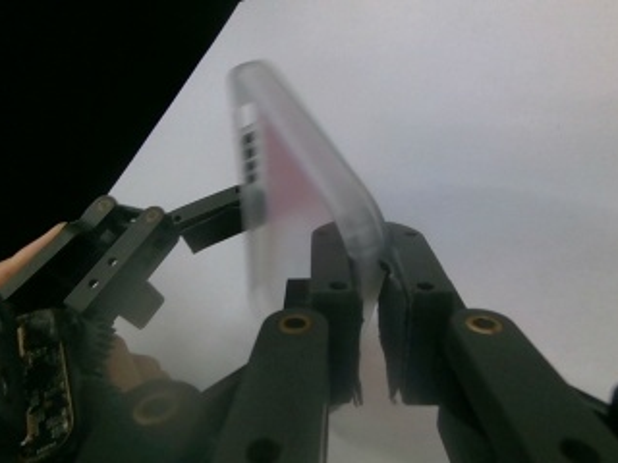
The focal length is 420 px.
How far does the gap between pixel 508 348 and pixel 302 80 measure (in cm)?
34.8

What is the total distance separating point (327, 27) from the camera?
389mm

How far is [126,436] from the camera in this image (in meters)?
0.05

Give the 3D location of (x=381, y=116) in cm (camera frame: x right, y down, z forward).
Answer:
(5.2, -8.2, 29.7)

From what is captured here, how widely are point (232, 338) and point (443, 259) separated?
14.6 cm

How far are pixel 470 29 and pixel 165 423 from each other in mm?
315

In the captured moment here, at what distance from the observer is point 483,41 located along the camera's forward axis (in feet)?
0.90

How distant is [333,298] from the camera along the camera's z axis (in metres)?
0.08

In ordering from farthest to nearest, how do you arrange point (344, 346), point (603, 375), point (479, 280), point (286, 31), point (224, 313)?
point (286, 31), point (224, 313), point (479, 280), point (603, 375), point (344, 346)

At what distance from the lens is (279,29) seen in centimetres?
44.0

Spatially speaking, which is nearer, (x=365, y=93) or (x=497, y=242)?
(x=497, y=242)

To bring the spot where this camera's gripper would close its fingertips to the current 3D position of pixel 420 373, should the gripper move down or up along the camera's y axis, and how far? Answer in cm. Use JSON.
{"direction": "down", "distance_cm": 2.1}

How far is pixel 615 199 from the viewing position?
0.19m

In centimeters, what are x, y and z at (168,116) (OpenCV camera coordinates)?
(-16.2, -13.4, 49.3)

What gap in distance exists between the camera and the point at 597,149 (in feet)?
0.66

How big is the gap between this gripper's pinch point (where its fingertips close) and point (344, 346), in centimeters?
3.8

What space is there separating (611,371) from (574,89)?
149 mm

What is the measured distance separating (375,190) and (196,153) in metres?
0.22

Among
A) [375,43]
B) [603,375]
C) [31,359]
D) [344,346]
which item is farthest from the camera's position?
[375,43]

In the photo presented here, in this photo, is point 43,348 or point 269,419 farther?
point 43,348

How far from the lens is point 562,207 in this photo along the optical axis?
0.20 meters

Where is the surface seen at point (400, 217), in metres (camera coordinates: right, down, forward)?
(0.055, -0.009, 0.249)

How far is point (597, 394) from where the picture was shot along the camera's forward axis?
15.9 centimetres

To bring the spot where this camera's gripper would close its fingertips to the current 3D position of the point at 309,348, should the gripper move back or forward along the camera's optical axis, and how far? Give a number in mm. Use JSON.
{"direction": "back", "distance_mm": 49}

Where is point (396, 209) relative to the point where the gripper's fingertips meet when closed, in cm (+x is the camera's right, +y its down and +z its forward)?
(4.0, -2.0, 14.1)

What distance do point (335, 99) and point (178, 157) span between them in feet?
0.62
